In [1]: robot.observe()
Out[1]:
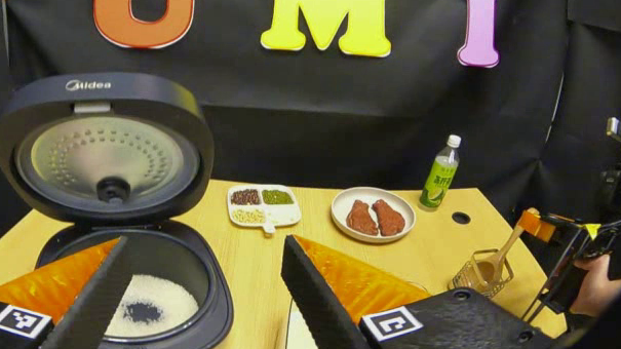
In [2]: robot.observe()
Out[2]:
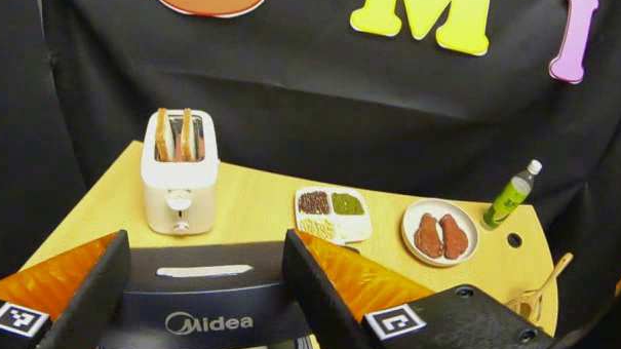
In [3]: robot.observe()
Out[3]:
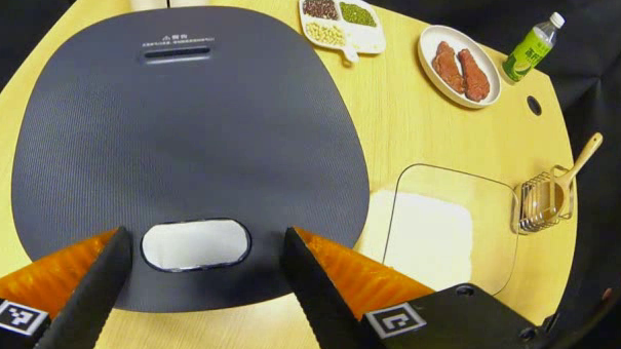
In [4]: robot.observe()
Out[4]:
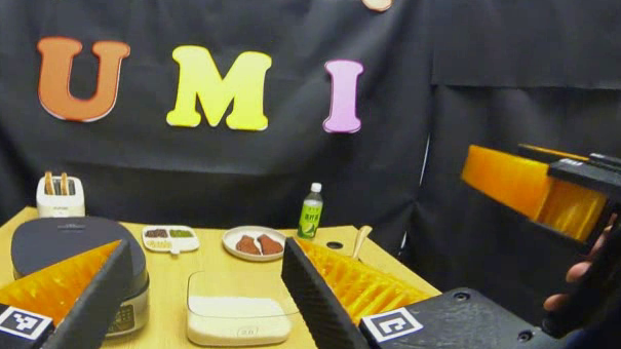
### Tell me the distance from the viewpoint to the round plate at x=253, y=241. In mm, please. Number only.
890

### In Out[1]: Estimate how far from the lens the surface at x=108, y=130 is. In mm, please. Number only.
246

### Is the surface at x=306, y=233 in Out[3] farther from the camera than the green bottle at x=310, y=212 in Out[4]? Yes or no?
no

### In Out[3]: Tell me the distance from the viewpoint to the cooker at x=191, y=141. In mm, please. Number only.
166

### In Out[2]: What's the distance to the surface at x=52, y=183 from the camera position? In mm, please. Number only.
711

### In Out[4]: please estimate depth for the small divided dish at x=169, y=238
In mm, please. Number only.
819

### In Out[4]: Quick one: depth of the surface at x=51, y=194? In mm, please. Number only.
585

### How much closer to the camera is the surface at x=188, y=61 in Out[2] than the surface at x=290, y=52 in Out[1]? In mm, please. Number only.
125

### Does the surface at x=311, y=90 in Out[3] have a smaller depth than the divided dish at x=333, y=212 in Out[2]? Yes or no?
yes

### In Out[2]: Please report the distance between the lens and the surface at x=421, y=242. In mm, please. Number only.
615

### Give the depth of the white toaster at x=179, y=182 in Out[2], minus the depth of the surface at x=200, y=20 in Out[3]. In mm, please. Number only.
226

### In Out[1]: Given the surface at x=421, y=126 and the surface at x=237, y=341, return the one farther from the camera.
surface at x=421, y=126

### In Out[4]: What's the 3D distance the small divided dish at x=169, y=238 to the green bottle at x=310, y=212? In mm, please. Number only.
396

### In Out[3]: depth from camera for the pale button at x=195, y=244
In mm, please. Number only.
152

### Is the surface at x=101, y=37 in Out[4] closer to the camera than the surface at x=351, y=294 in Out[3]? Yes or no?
no

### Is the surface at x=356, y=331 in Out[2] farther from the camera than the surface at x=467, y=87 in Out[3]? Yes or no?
no

